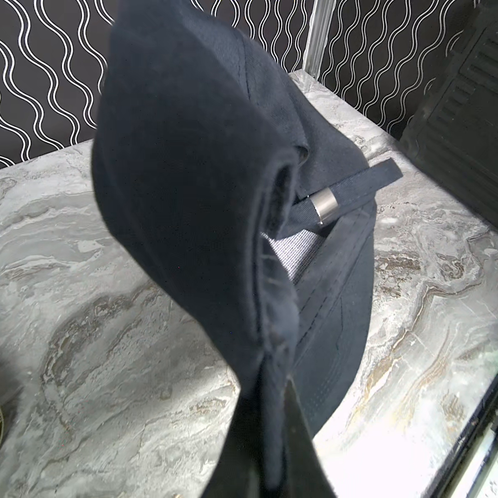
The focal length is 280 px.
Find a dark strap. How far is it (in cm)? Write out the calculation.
Pixel: (355, 189)
Opposite edges: (328, 187), (342, 214)
Size in pixels = √((342 - 328)² + (214 - 187)²) = 30 px
Physical size ≈ 2.0 cm
Depth = focal length × physical size / size in pixels = 280 × 2.0 / 30 = 18.7 cm
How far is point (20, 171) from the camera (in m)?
0.47
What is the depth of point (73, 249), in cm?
40.4
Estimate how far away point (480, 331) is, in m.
0.41
